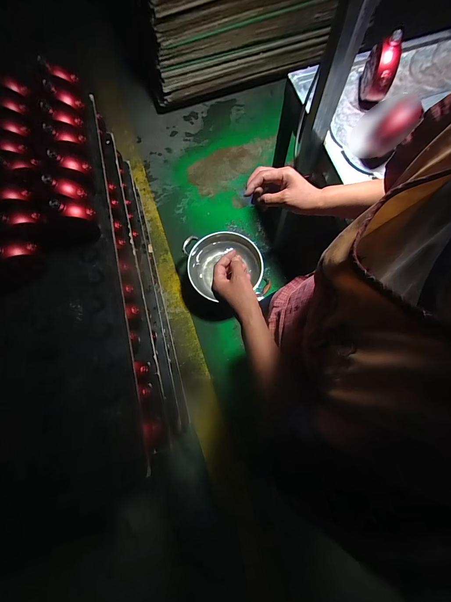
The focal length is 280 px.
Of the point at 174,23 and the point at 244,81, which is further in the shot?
the point at 244,81

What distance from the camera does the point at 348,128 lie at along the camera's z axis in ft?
2.764

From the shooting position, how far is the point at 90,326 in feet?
2.595

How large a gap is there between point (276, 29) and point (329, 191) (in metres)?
1.644

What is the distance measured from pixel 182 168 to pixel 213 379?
3.953 feet

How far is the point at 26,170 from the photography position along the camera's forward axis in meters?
0.779

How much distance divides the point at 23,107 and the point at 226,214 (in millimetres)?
944

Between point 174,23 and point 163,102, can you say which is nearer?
point 174,23

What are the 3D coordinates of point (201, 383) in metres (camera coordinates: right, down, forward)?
(-0.112, 0.380, 1.306)

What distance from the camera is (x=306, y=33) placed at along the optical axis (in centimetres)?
155.2

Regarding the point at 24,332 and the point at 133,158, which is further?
the point at 133,158

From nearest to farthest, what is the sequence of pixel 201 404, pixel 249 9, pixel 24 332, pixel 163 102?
pixel 24 332 → pixel 201 404 → pixel 249 9 → pixel 163 102

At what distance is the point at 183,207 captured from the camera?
157.2 centimetres

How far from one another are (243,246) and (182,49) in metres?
1.084

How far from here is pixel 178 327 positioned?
139.0 cm

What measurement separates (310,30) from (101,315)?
187.2 cm

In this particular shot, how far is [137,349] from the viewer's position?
94.4 cm

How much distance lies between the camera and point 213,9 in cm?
135.8

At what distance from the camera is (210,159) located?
1.671 m

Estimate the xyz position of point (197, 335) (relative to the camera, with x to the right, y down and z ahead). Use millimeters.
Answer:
(-138, 168, 1387)

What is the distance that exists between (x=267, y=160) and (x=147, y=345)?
130.8 centimetres

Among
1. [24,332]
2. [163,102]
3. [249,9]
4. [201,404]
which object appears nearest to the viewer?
[24,332]

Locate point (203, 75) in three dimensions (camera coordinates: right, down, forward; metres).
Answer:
(-0.126, -1.286, 1.622)
